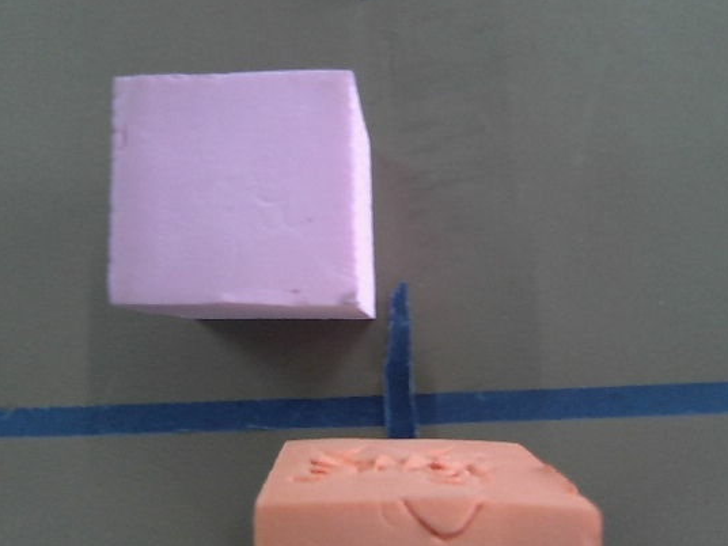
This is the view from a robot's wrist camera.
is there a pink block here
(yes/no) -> yes
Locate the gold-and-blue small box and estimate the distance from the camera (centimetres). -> I don't see the gold-and-blue small box anywhere in the frame.
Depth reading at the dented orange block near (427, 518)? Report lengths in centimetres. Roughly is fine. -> 12 centimetres
